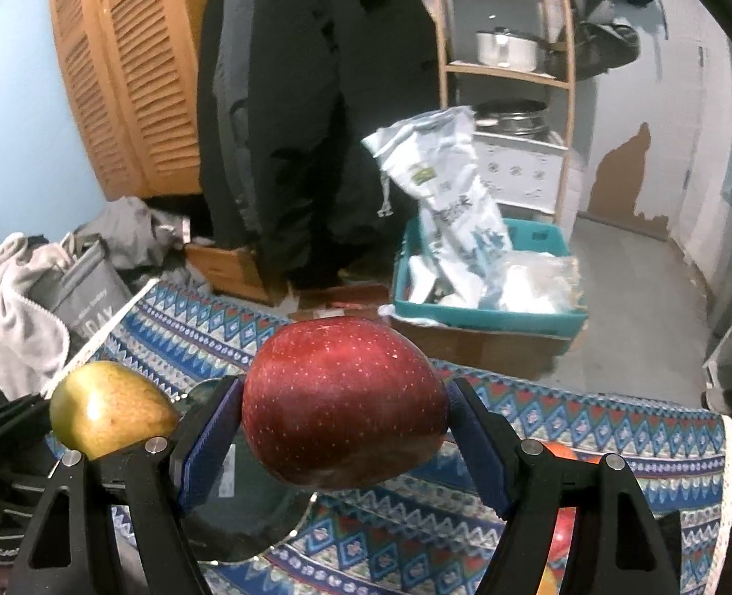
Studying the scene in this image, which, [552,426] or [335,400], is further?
[552,426]

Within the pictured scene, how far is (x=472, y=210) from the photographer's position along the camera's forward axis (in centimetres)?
58.4

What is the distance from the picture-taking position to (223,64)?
45.0 cm

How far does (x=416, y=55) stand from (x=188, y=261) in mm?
966

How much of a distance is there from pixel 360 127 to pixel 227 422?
552 millimetres

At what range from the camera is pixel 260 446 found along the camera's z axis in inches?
3.41

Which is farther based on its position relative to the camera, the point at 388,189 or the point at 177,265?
the point at 177,265

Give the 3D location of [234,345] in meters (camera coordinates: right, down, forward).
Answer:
(-0.204, 0.076, 0.465)

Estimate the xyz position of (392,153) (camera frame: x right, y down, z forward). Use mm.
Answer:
(44, -228, 471)

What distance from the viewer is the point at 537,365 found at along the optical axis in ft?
1.840

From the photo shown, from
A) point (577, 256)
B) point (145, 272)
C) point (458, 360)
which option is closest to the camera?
point (458, 360)

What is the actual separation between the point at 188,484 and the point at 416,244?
2.089 feet

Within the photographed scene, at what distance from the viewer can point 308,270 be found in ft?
2.942

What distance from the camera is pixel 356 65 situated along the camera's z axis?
0.460 metres

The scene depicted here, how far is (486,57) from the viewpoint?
531 mm

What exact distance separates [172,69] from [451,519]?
0.993 m

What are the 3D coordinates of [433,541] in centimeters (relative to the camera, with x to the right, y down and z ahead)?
(7.4, 24.8, 25.2)

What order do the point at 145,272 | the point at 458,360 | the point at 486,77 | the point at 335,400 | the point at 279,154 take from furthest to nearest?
the point at 145,272, the point at 486,77, the point at 458,360, the point at 279,154, the point at 335,400

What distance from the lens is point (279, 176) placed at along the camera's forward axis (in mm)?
528

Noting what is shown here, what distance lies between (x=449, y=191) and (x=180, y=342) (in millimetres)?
548

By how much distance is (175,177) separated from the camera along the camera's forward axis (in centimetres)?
76.1

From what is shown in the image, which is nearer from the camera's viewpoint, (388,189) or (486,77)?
(388,189)

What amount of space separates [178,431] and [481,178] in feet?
2.370
